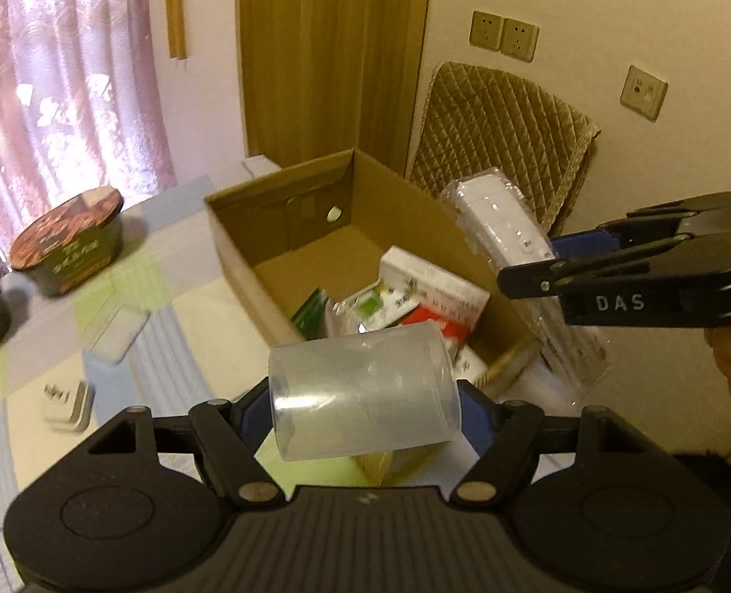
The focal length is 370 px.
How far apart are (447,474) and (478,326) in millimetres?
171

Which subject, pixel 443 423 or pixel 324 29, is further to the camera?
pixel 324 29

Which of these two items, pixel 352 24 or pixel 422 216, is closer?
pixel 422 216

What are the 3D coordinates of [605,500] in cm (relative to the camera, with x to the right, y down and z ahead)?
(4.3, 3.7, 5.0)

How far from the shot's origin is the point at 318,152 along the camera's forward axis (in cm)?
81.7

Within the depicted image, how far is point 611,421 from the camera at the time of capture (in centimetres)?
7.7

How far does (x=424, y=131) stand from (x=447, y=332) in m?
0.659

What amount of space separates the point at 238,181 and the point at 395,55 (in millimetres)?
503

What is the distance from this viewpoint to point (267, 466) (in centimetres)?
31.5

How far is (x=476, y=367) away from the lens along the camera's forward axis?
14.55 inches

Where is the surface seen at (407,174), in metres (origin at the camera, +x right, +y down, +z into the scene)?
(0.124, -0.361, 1.058)

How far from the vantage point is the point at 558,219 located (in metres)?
0.740

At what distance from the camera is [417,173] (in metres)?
0.935

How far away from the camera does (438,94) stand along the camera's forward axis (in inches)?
30.71

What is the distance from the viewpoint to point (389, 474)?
261 mm

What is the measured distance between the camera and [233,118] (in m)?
0.673

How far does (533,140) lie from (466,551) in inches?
31.02

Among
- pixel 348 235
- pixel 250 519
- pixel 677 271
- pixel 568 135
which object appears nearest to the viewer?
pixel 250 519

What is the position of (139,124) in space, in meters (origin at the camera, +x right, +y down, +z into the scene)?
(-0.866, -0.656, 1.125)

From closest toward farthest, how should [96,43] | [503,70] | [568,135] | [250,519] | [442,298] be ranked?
[250,519], [442,298], [568,135], [503,70], [96,43]

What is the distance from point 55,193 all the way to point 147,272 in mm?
1125

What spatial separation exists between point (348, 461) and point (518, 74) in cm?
80.7
